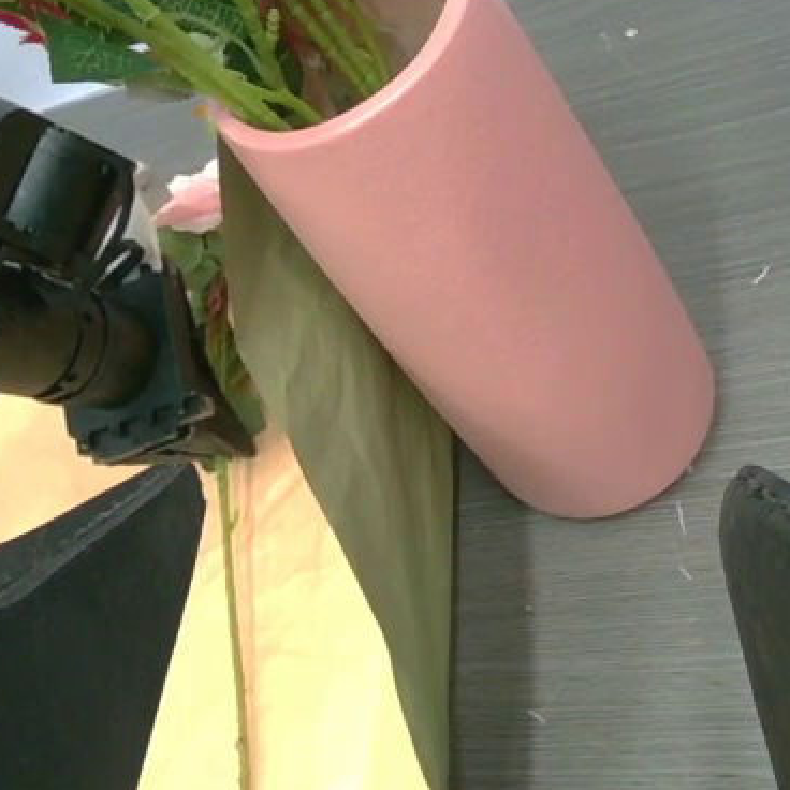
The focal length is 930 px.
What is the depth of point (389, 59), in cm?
31.0
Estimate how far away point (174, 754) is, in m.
0.49
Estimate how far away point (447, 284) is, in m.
0.29
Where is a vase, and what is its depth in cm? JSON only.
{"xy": [447, 200], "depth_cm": 26.7}
